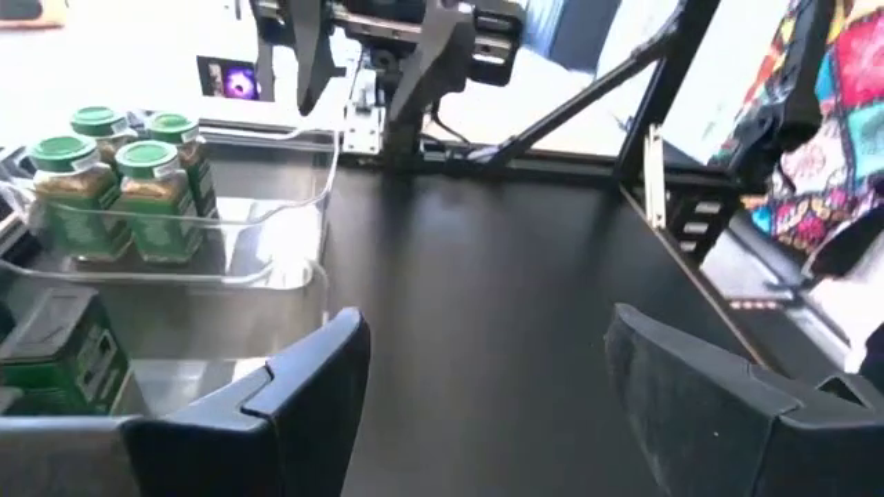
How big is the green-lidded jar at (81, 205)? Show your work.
Actual size: about 11.1 cm
Edge pixels: (64, 136), (95, 260)
Size in the image = sqrt((95 - 64)^2 + (260 - 136)^2) = 128 px
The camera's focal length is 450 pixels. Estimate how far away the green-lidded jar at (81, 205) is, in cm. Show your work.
Distance = focal length * actual size / size in the image = 450 * 11.1 / 128 = 39.0 cm
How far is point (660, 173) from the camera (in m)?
0.649
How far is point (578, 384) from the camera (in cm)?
40.2
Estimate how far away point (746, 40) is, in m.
2.320
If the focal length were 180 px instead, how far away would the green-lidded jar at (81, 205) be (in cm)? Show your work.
Distance = focal length * actual size / size in the image = 180 * 11.1 / 128 = 15.6 cm
